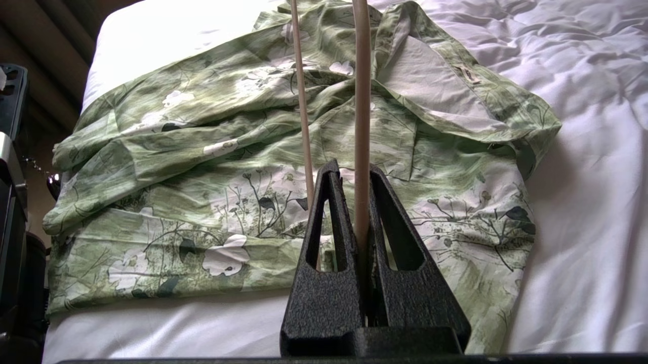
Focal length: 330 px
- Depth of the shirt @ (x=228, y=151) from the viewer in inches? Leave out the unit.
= 16.0
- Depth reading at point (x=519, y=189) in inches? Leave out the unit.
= 11.8
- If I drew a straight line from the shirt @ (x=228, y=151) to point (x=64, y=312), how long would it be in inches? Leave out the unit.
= 9.3
